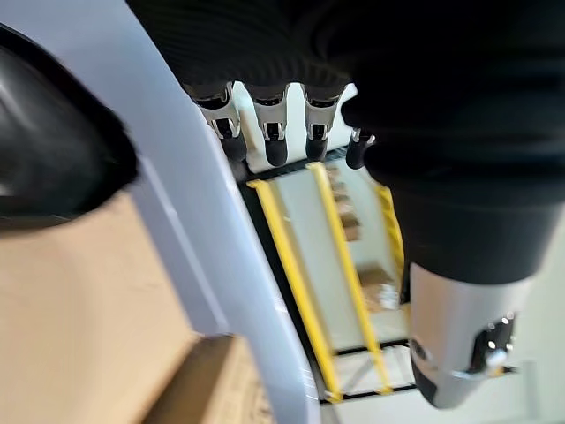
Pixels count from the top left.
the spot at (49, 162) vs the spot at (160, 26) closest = spot at (160, 26)
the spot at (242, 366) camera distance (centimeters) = 25.3
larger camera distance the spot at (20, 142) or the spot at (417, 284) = spot at (20, 142)
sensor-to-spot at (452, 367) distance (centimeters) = 8.0
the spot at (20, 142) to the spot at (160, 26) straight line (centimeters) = 14.4
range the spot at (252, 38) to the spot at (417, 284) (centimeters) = 7.6
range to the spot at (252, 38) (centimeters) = 6.6
